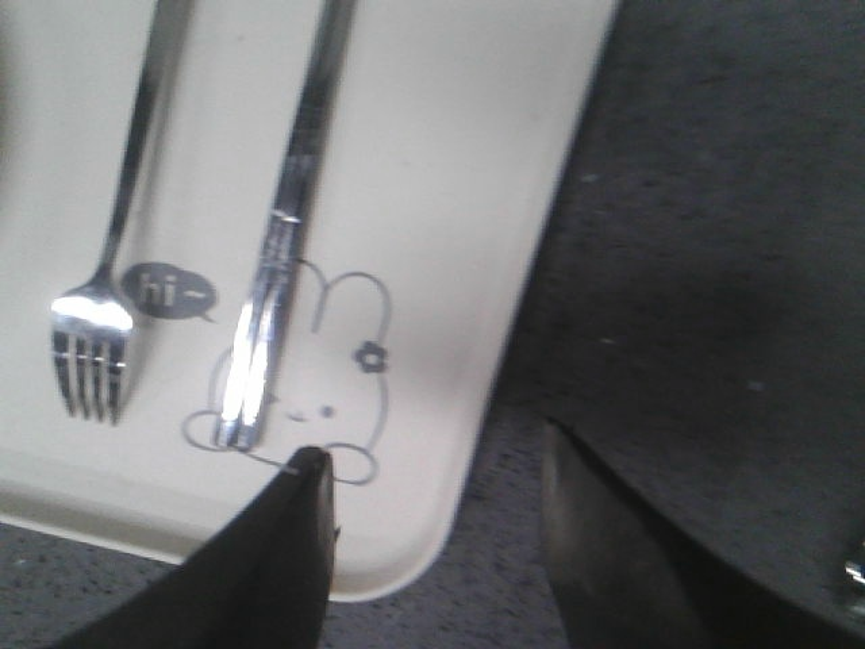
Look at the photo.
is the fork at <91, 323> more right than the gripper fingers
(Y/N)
N

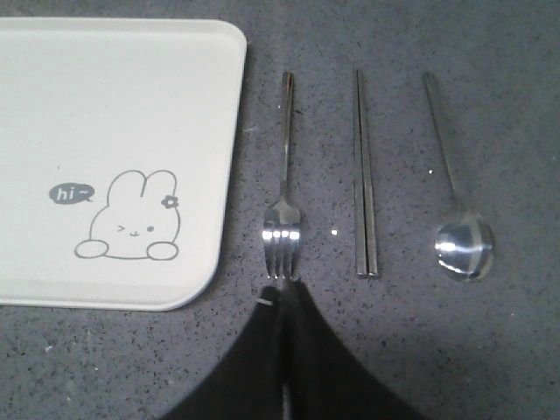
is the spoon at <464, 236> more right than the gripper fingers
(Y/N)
Y

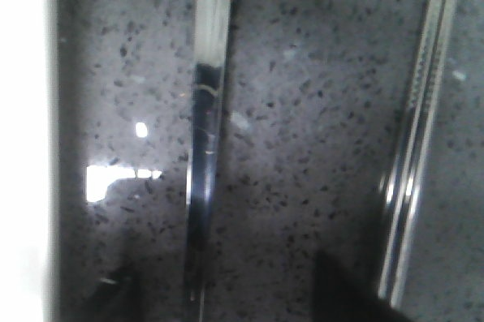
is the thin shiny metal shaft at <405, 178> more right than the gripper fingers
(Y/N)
Y

